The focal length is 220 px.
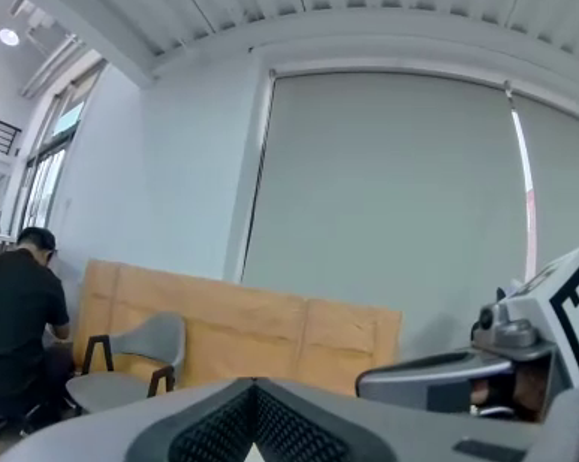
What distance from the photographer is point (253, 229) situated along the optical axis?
1361mm

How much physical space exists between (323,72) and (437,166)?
1023mm

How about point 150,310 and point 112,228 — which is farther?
point 112,228

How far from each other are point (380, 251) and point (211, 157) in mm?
1119

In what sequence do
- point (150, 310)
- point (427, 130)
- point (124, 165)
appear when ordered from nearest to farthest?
1. point (150, 310)
2. point (427, 130)
3. point (124, 165)

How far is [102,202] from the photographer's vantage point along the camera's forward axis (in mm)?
1485

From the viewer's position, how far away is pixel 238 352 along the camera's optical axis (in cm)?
94.7

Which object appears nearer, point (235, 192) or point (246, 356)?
point (246, 356)

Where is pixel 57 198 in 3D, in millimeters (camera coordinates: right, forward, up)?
(-2538, 1753, 478)

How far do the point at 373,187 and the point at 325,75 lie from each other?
37.22 inches

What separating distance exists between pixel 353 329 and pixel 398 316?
199mm

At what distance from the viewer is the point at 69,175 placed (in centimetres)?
177.3

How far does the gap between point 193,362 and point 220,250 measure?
0.617 metres

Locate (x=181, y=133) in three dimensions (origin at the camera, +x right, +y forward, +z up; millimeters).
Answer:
(-732, 1442, 710)

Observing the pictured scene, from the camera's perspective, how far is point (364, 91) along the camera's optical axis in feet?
4.745

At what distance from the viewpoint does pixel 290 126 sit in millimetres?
1485

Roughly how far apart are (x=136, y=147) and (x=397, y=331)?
2.107 metres

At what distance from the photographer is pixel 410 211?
47.70 inches

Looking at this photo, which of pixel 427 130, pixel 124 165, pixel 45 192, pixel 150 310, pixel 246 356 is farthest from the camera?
pixel 45 192

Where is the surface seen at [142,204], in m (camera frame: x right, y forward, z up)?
(-0.997, 1.362, 0.214)

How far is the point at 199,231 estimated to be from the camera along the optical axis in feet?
3.955

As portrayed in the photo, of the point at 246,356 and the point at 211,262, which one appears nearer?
the point at 246,356

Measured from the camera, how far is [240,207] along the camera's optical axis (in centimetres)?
127.1
